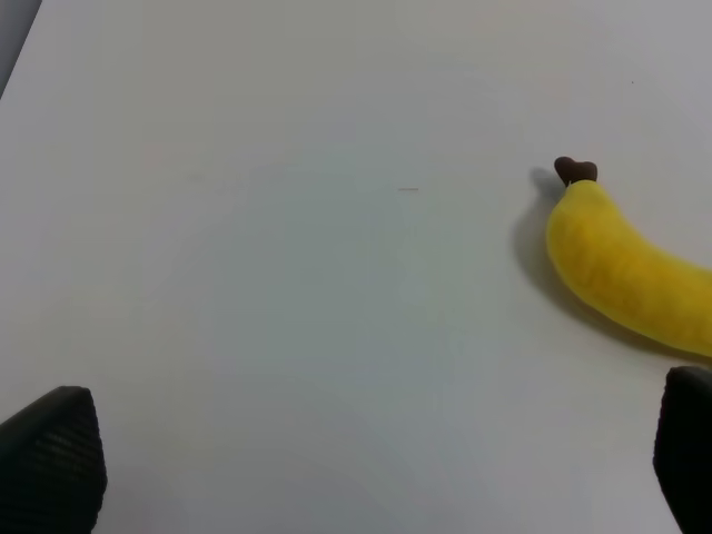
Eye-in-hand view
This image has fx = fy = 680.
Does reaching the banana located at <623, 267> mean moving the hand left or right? In the photo, the banana located at <623, 267> is found to the right of the gripper.
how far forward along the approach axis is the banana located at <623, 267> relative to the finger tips Moving straight along its axis, the tool tip reaches the level of the banana located at <623, 267> after 24.4 cm.
